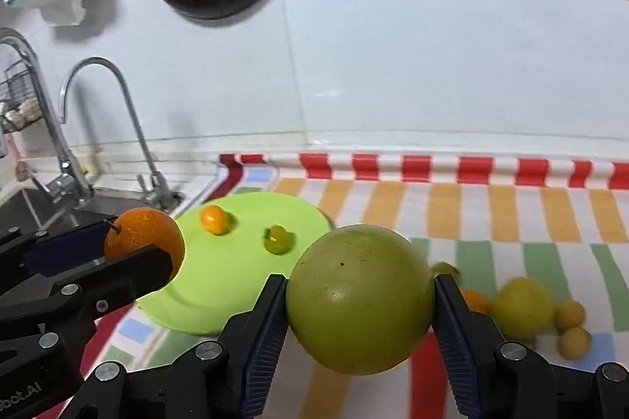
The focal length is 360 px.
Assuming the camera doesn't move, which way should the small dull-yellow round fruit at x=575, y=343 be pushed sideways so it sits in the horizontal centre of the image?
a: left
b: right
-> a
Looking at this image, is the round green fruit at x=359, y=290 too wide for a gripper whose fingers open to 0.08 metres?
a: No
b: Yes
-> a
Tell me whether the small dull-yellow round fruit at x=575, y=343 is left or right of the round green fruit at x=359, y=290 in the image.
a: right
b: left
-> a
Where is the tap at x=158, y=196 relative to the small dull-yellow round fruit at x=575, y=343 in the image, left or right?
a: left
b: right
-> a
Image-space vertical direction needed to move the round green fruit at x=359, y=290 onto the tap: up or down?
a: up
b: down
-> a
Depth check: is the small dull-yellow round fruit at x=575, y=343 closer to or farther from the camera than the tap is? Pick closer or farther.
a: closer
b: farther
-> a
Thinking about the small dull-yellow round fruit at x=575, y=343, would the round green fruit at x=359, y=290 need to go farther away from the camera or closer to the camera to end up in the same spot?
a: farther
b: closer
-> a
